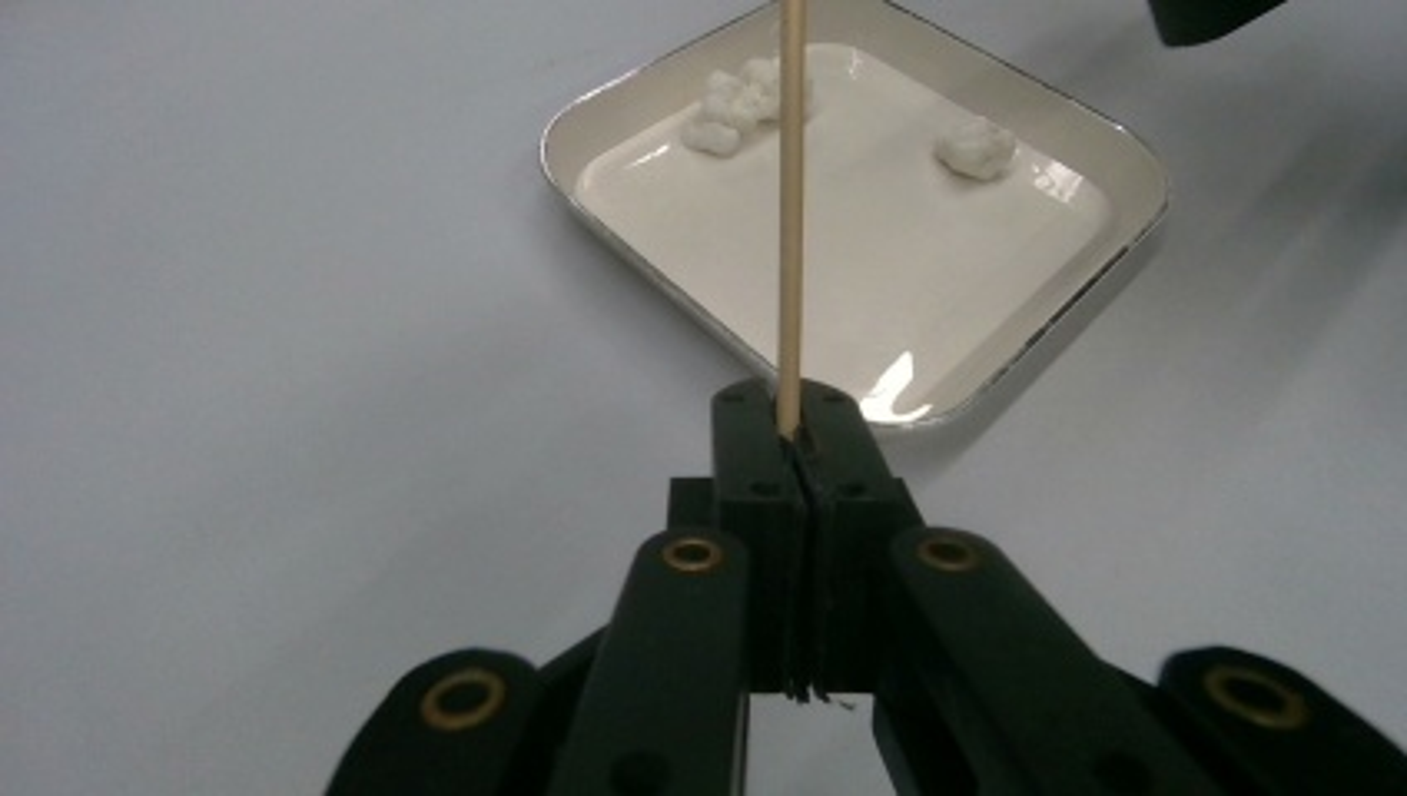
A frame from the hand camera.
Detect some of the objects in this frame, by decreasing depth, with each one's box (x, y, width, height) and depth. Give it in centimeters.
1. white cotton ball: [740, 60, 40, 33]; 23.9 cm
2. white cotton ball: [680, 116, 60, 40]; 23.2 cm
3. white cotton ball: [730, 83, 50, 46]; 23.1 cm
4. white cotton ball: [936, 116, 79, 66]; 22.4 cm
5. white metal tray: [541, 0, 627, 428]; 21.0 cm

